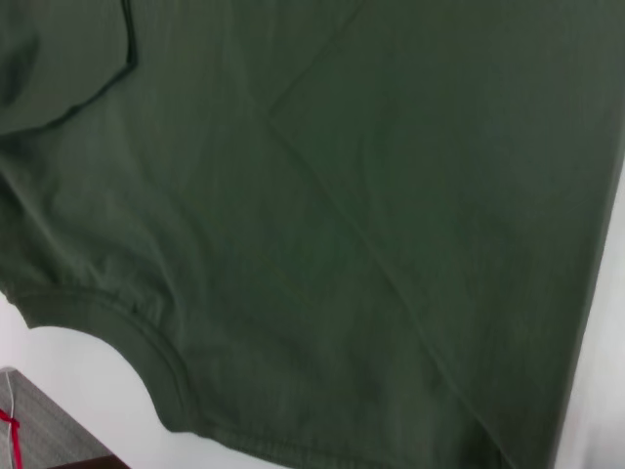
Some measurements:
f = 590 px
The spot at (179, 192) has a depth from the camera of 0.35 metres.
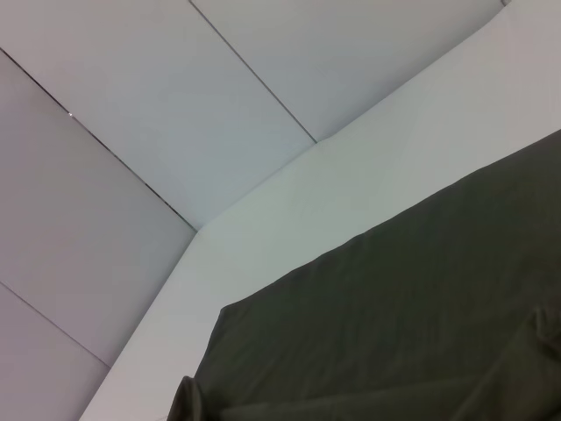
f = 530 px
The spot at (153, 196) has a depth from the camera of 1.27 metres.
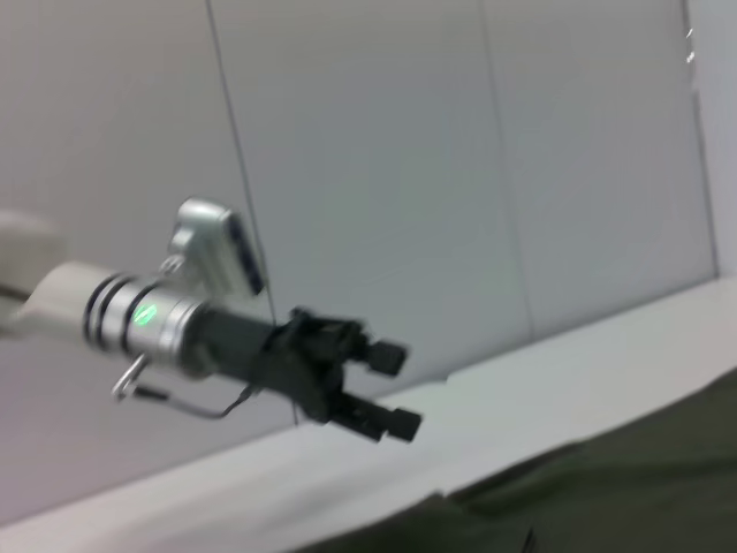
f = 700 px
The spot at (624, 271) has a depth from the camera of 1.18 metres.
